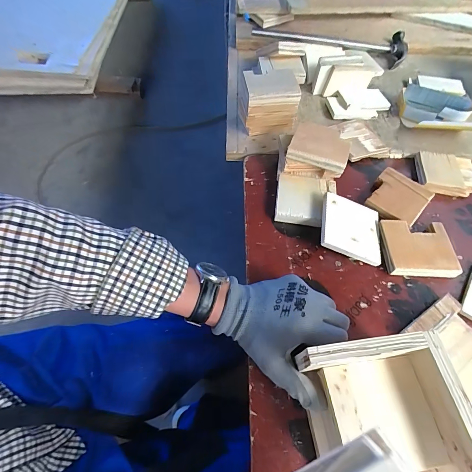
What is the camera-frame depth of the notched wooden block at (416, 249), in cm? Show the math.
Edges: (382, 251), (456, 254)
True size across the view ≈ 10.7 cm
Size in pixels = sqrt((456 - 382)^2 + (254 - 251)^2) = 74 px
Focal length ≈ 290 px
Depth = focal length * true size / size in pixels = 290 * 10.7 / 74 = 41.9 cm
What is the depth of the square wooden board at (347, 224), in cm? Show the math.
Edges: (327, 192), (379, 265)
True size across the view ≈ 13.1 cm
Size in pixels = sqrt((379 - 327)^2 + (265 - 192)^2) = 90 px
Depth = focal length * true size / size in pixels = 290 * 13.1 / 90 = 42.2 cm
